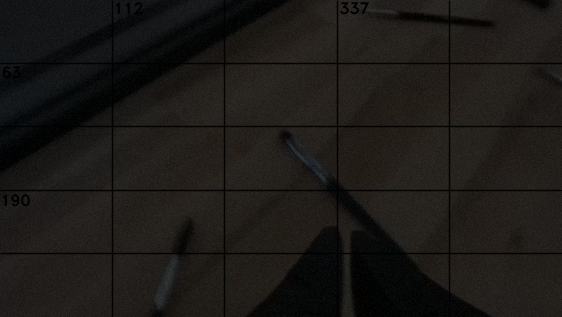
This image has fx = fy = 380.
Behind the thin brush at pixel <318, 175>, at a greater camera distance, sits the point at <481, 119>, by 4.0 centimetres.
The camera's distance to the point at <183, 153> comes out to 26.4 centimetres.
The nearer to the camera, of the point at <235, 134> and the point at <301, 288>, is the point at <301, 288>.
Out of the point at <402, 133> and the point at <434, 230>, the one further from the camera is the point at <402, 133>.
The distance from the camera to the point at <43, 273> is 21.4 centimetres.
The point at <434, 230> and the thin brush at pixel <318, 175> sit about 8.6 centimetres from each other.
